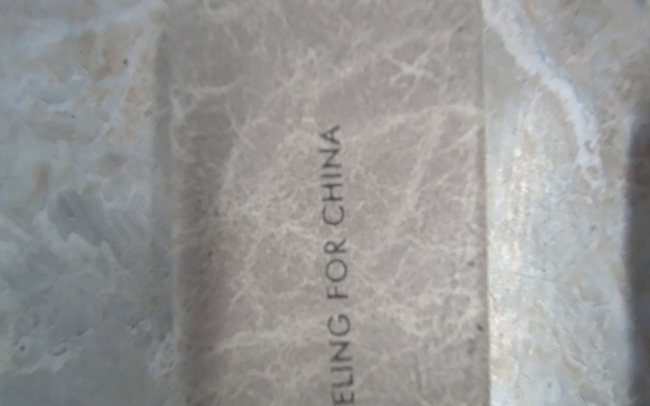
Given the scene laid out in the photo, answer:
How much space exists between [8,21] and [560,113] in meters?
0.177

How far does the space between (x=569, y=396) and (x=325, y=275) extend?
9.0 centimetres

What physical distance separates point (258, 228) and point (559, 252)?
0.301 ft

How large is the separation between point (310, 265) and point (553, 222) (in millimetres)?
81

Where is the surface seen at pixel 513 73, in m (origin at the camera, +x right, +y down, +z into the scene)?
(0.059, -0.038, 0.101)

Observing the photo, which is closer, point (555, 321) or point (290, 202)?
point (290, 202)

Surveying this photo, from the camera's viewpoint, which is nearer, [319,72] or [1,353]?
[319,72]

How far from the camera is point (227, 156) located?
0.071 m

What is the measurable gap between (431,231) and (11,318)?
131mm

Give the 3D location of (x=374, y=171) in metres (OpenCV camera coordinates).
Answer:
(0.011, -0.006, 0.068)

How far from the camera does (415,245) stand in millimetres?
66

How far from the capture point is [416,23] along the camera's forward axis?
0.235ft

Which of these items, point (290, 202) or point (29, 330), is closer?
point (290, 202)

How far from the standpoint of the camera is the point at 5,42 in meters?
0.111

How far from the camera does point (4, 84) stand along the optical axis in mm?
110

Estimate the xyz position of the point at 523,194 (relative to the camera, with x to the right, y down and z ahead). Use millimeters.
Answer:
(62, -2, 98)

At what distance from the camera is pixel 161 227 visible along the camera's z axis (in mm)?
103

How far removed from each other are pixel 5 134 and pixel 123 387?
8.5 centimetres

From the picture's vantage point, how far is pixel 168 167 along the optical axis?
0.105 meters

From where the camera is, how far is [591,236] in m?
0.095

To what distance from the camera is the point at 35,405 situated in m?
0.101
